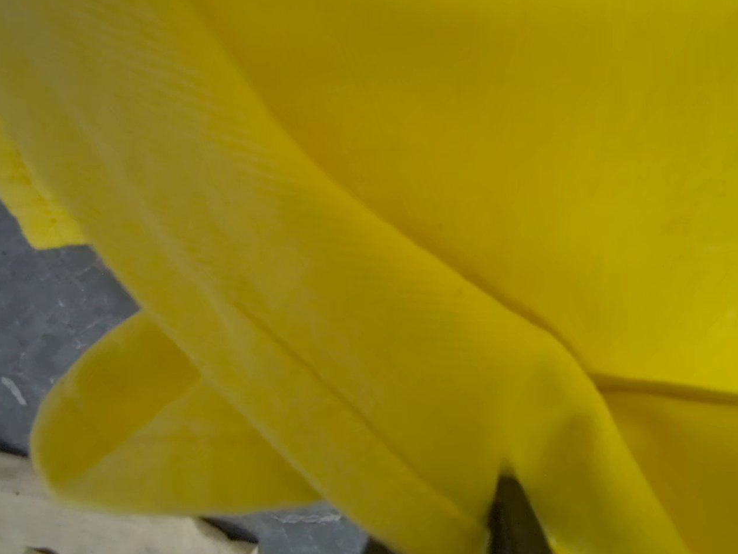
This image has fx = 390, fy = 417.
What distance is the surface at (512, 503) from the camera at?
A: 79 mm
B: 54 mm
A: 79 mm
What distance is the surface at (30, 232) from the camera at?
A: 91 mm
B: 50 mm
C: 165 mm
C: 165 mm
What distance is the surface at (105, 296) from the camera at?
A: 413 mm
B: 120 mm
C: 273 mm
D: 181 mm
D: 181 mm
